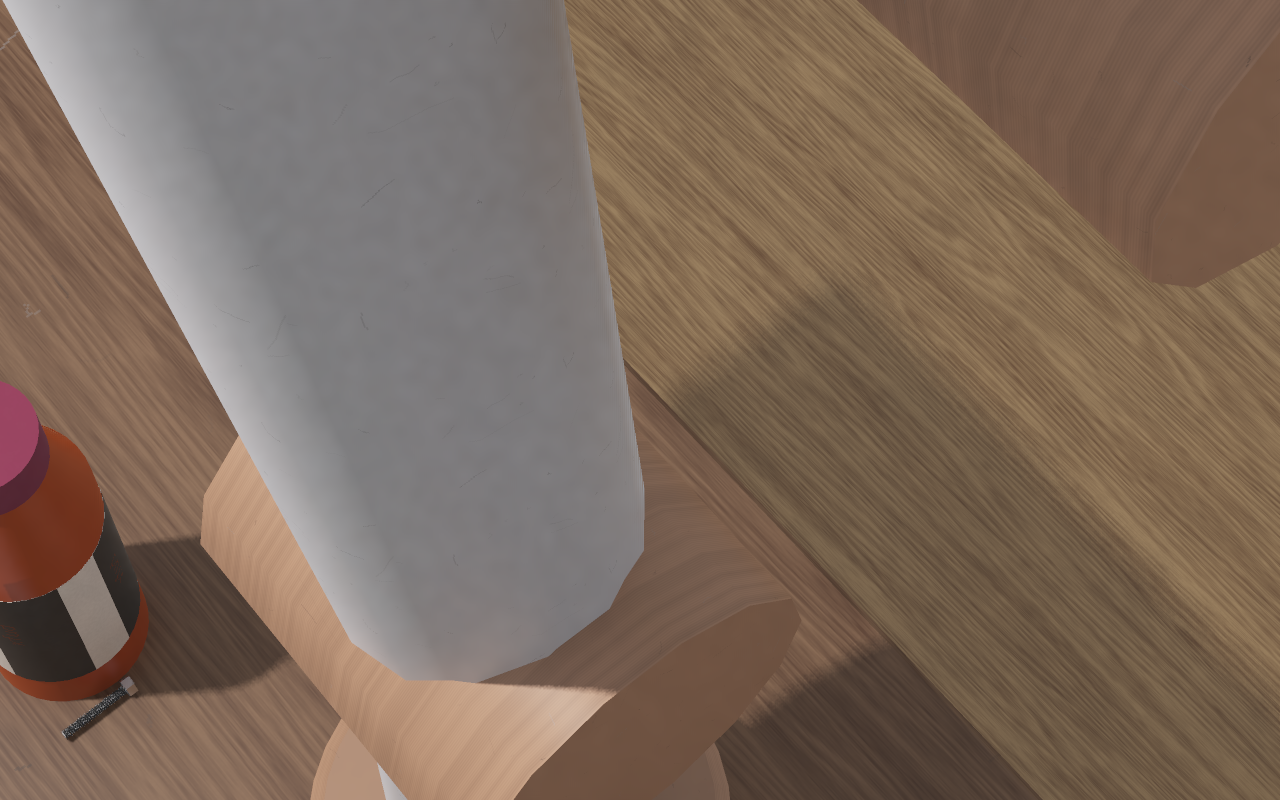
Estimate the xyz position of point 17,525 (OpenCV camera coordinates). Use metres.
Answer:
(-0.146, 0.029, 0.590)

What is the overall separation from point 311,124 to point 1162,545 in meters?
1.469

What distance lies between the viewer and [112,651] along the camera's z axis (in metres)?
0.660

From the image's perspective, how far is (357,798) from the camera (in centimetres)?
62.6

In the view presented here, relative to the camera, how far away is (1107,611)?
1657 mm

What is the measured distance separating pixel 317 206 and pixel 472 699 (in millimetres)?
181

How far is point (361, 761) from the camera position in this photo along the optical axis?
0.630 meters

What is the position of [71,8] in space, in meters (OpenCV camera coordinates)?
(-0.056, -0.039, 0.248)

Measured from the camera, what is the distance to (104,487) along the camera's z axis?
702mm

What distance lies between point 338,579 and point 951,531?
1.293m

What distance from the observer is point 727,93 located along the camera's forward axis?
183.8 cm

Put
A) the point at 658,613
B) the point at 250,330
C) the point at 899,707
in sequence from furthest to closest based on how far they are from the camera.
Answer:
the point at 899,707, the point at 658,613, the point at 250,330

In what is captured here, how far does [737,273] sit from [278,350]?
4.776 feet

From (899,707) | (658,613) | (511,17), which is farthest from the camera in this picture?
(899,707)

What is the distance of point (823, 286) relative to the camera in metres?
1.766

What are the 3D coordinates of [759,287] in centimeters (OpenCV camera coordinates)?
(8.4, -7.9, 176.5)

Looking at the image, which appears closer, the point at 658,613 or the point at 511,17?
the point at 511,17

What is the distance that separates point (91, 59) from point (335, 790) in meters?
0.392

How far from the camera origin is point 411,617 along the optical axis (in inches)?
16.48

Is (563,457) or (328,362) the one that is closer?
(328,362)

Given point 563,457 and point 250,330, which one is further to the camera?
point 563,457

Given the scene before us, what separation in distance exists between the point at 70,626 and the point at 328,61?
403 mm

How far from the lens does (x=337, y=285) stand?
30.1 cm
